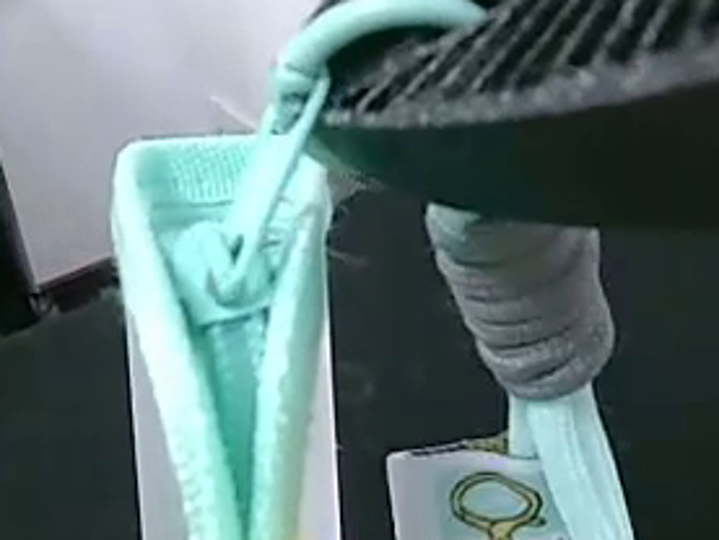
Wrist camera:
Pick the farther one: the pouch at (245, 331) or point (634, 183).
pouch at (245, 331)
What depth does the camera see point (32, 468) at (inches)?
17.5
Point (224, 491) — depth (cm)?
11.6
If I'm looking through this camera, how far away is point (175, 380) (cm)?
12.3
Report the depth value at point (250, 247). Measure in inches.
5.1
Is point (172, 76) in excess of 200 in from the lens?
no
